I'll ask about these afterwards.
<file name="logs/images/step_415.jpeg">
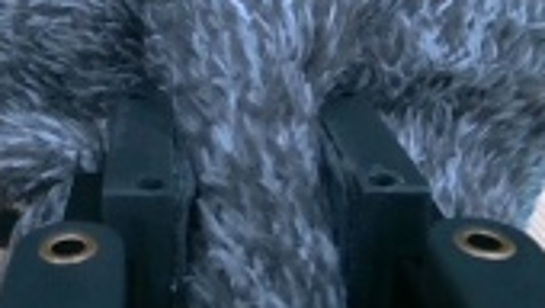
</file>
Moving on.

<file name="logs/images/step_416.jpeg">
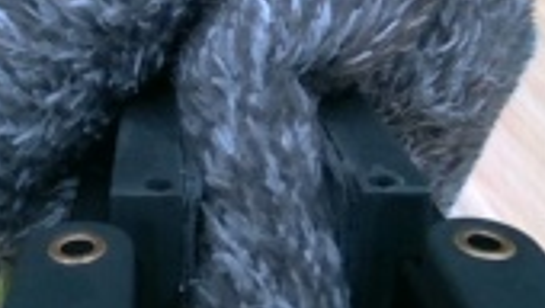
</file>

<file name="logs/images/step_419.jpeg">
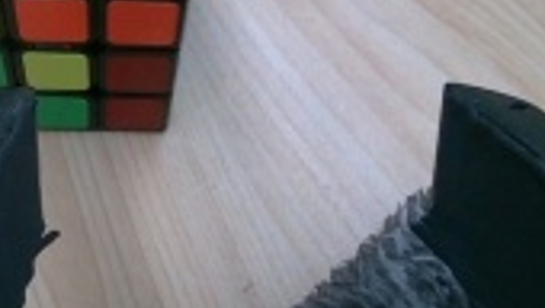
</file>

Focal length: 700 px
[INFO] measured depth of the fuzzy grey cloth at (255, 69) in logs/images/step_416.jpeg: 8 centimeters
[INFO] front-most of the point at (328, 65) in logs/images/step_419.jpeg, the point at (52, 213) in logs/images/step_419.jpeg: the point at (52, 213) in logs/images/step_419.jpeg
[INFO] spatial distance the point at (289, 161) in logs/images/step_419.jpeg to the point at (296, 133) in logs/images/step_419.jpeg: 1 centimeter
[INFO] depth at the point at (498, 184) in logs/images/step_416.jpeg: 24 centimeters
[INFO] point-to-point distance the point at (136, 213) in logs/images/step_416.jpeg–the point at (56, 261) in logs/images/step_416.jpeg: 1 centimeter
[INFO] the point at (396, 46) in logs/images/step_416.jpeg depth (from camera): 9 centimeters
